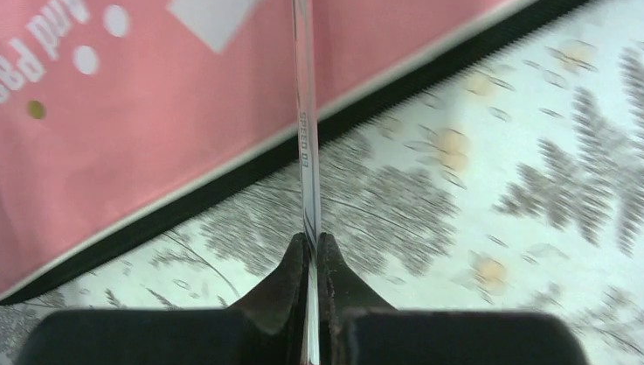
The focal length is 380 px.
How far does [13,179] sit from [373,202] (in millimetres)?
177

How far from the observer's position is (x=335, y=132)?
15.9 cm

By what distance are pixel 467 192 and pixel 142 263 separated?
0.17 metres

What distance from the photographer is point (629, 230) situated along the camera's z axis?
0.15 meters

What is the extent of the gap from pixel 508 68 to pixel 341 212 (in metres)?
0.09

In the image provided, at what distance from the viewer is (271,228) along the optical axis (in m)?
0.18

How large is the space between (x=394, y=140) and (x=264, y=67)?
0.06 m

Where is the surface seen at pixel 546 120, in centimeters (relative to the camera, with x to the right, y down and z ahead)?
(8.5, -2.3, 14.4)

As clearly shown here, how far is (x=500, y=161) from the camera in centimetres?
15.1

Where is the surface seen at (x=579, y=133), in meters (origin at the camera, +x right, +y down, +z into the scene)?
(0.097, -0.018, 0.143)

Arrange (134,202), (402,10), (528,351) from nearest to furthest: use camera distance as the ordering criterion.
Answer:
1. (528,351)
2. (402,10)
3. (134,202)

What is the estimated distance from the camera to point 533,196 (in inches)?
5.99

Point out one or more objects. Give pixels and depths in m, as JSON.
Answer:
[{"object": "pink bag", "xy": [117, 114], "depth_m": 0.164}]

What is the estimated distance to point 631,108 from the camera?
0.14 meters

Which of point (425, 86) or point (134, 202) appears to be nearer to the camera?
point (425, 86)

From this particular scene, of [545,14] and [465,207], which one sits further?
[465,207]

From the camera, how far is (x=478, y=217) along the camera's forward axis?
159mm

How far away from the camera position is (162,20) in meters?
0.15
